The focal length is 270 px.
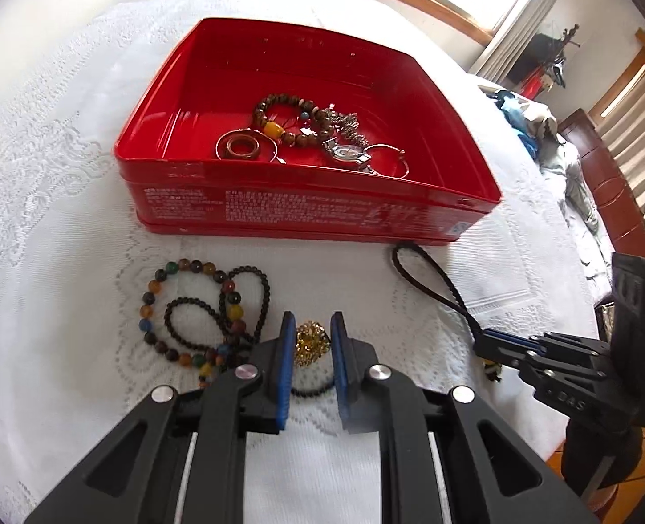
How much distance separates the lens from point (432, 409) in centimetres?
6.8

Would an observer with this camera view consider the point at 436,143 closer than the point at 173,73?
No

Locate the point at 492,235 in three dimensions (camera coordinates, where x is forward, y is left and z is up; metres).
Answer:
(0.249, -0.179, 0.027)

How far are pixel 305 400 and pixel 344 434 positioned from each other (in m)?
0.033

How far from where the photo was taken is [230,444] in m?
0.051

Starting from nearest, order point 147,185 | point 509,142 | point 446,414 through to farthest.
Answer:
1. point 446,414
2. point 147,185
3. point 509,142

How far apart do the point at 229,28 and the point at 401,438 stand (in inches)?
13.24

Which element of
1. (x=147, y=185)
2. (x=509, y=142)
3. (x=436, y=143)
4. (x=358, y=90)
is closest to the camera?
(x=147, y=185)

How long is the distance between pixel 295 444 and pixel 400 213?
0.151m

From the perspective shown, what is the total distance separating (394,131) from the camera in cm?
27.1

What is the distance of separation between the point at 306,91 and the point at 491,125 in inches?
14.89

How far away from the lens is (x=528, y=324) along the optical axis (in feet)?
0.716

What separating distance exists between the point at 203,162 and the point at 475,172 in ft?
0.668

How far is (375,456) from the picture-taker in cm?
13.6

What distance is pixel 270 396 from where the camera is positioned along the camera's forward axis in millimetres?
73

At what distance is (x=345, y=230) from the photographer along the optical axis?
0.178m

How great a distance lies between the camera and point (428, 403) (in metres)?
0.070

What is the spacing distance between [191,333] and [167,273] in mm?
39

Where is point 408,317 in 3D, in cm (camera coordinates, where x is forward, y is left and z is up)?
(18.3, -6.0, -3.9)

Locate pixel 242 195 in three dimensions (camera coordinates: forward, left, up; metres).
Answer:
(0.132, 0.040, 0.034)

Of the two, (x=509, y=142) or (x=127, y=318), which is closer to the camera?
(x=127, y=318)

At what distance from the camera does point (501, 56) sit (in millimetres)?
1490

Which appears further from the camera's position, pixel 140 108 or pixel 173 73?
pixel 173 73
